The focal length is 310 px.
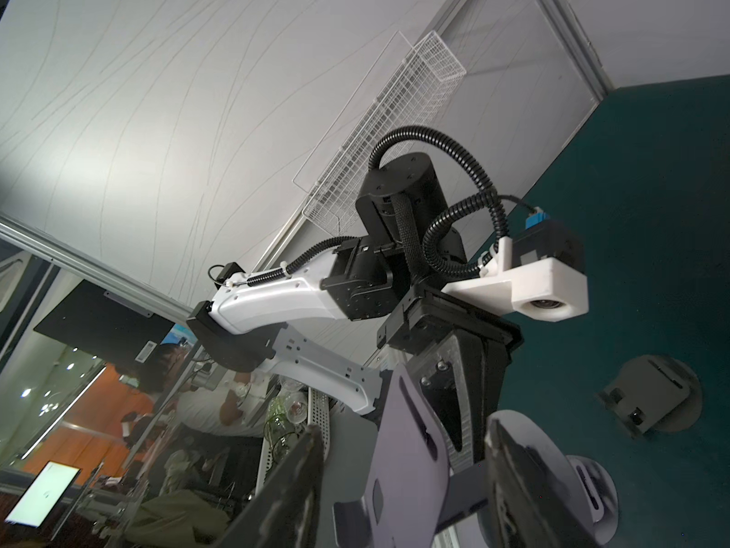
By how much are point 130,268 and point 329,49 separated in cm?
60.6

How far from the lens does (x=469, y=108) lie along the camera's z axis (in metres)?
0.653

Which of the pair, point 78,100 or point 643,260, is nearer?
point 643,260

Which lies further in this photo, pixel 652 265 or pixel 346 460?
pixel 346 460

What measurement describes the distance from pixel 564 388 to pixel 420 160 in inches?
15.36

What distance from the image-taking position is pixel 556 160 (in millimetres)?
693

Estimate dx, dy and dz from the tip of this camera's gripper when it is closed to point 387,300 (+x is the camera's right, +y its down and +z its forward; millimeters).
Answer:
(12, -25, 207)

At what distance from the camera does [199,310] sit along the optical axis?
430 mm

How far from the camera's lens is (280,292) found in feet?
1.200

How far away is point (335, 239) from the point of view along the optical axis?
0.349 meters

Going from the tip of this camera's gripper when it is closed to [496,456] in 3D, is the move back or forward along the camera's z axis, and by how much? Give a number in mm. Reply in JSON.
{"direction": "back", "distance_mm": 23}

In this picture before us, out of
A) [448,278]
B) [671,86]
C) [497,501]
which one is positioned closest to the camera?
[497,501]

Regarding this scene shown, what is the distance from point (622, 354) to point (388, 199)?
39.0cm

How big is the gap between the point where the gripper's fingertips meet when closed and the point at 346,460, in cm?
74.7

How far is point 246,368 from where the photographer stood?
18.60 inches

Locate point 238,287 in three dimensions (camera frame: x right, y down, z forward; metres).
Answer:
(-0.153, 0.014, 0.400)

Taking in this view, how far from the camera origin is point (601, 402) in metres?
0.377

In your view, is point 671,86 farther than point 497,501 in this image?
Yes

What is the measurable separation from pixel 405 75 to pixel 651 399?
62.8 centimetres

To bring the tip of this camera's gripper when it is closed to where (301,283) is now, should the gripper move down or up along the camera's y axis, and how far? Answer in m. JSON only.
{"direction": "up", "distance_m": 0.039}

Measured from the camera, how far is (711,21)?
40.7 cm

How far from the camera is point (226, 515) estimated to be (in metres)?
2.399

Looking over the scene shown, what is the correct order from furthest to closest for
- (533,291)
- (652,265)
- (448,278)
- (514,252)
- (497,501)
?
(652,265)
(448,278)
(514,252)
(533,291)
(497,501)

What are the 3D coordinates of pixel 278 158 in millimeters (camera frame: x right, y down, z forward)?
(-175, -226, 660)

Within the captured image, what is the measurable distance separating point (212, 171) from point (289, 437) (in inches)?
26.54

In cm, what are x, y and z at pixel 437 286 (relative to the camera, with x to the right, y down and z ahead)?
(6.0, 0.9, 24.3)

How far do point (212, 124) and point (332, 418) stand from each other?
73.8 cm
